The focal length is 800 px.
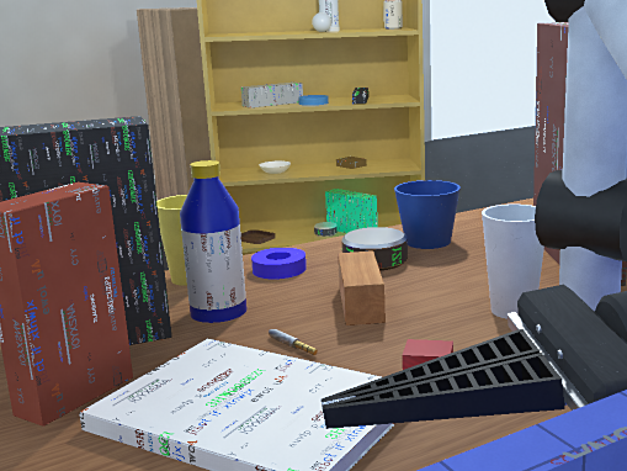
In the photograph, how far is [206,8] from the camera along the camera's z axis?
284.4 cm

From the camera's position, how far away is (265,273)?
1.000 metres

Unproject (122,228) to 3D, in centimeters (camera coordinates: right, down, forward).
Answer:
(-18.4, -0.7, 80.2)

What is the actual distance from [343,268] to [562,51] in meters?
0.366

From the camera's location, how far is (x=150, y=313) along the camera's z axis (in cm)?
83.3

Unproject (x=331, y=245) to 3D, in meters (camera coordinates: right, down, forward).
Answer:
(0.026, 0.015, 1.114)

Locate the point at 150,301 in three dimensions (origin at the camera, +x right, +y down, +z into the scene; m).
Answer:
(-0.163, 0.066, 0.830)

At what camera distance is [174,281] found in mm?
1003

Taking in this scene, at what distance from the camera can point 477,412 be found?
0.416 meters

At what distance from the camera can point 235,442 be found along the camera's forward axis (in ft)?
2.005

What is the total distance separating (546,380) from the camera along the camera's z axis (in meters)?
0.405

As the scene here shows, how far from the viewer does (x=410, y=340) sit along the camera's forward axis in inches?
28.33

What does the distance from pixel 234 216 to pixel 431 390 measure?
47.1 cm

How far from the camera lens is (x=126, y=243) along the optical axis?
80.7 cm
